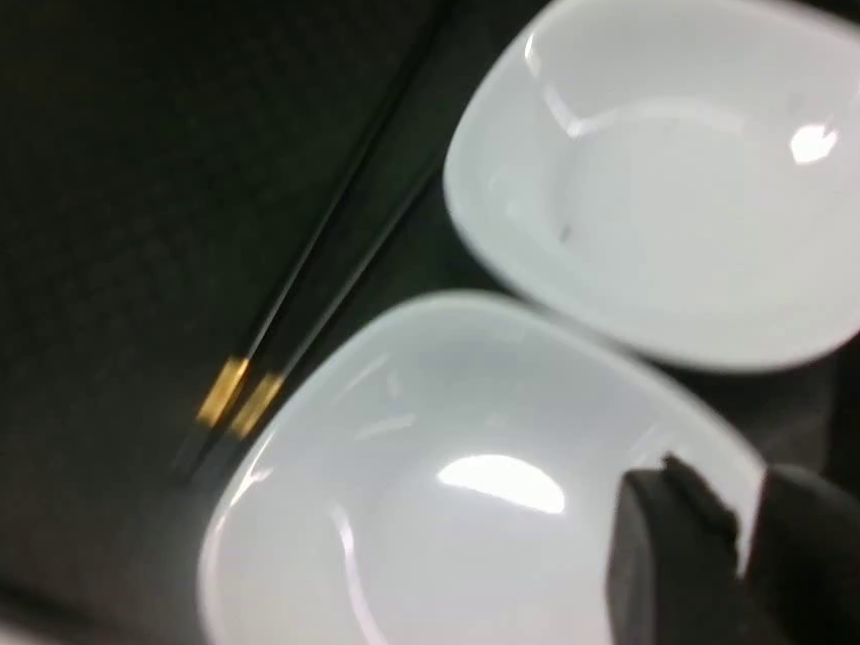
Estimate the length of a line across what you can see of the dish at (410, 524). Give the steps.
Physical size ~ 13.0 cm
Edge pixels: (240, 468), (764, 468)
Apparent size = 764 - 240 = 524 px
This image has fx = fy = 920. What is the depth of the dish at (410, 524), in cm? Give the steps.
Distance from the camera = focal length * physical size / apparent size = 920 * 13.0 / 524 = 22.8 cm
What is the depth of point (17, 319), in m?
0.304
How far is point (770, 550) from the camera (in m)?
0.102
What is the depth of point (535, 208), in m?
0.286
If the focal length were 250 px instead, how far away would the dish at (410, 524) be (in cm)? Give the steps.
Distance from the camera = focal length * physical size / apparent size = 250 * 13.0 / 524 = 6.2 cm
